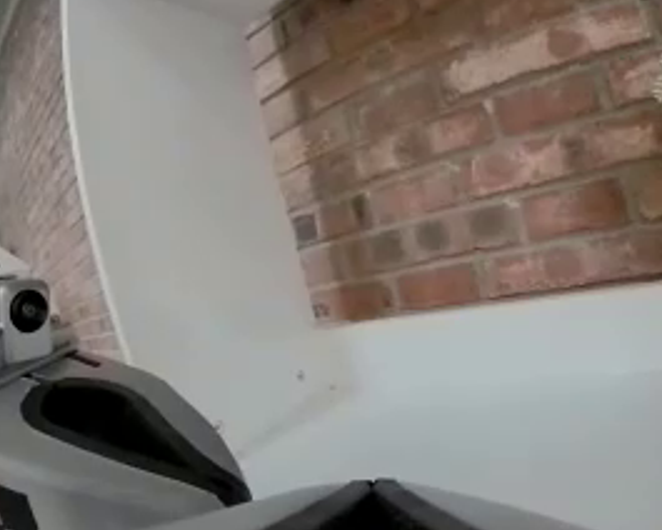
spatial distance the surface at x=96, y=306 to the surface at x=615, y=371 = 134 centimetres
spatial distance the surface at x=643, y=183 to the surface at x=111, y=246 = 51 centimetres
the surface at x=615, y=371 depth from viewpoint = 29 centimetres
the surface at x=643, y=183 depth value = 31 centimetres
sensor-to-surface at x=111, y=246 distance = 31 centimetres
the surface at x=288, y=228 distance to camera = 49 centimetres
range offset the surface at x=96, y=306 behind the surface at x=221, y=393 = 78 centimetres
